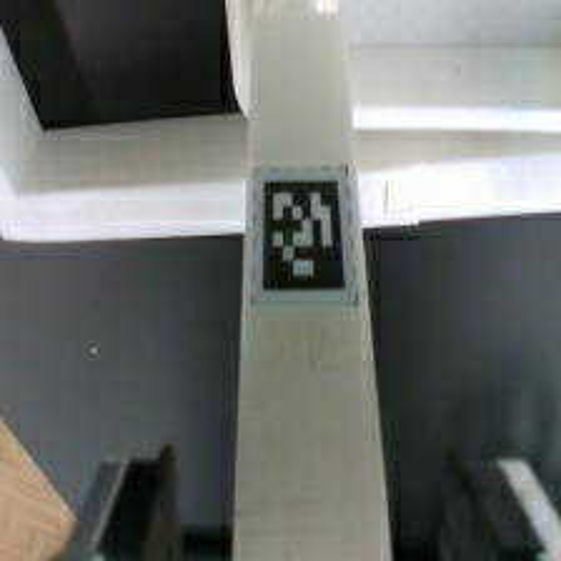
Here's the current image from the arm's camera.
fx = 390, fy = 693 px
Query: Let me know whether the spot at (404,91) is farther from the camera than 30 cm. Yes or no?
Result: No.
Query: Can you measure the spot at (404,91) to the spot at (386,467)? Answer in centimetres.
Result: 24.0 cm.
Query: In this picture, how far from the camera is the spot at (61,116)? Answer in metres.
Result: 0.217 m.
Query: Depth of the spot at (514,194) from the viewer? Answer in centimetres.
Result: 17.7 cm.
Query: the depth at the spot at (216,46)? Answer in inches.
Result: 7.5 in.
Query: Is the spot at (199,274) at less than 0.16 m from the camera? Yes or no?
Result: No.
